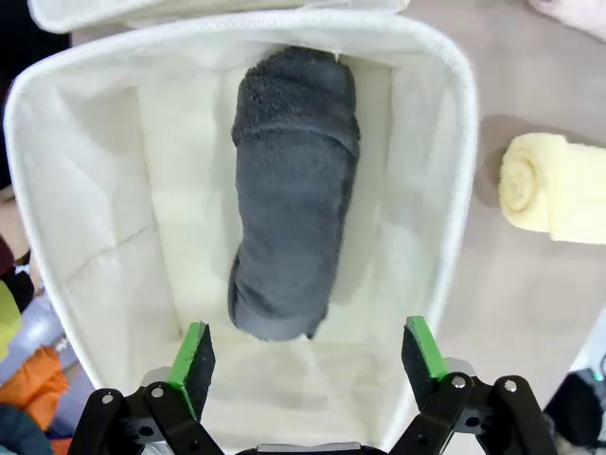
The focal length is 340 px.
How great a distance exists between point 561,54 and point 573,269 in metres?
0.221

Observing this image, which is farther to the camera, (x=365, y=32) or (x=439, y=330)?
(x=439, y=330)

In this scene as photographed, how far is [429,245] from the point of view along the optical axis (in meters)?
0.158

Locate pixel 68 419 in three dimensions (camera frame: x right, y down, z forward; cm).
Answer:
(-148.0, 118.1, 158.1)

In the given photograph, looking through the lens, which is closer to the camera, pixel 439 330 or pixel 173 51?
pixel 173 51

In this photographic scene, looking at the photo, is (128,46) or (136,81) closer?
(128,46)

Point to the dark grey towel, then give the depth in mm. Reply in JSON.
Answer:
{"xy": [294, 179], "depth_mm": 192}

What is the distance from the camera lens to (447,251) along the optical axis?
13.8 cm

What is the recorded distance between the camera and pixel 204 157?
0.260 meters

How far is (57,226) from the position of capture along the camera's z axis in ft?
0.542

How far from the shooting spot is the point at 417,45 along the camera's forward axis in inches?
4.34

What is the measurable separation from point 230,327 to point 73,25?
296 mm

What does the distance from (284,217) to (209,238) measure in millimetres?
113

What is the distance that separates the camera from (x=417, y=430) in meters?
0.075

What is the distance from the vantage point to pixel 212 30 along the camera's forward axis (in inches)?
4.17

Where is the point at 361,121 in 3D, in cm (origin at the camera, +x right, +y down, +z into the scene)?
(4.3, -8.1, 24.1)

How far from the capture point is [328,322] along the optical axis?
32.2 cm

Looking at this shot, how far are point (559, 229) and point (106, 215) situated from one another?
0.330m
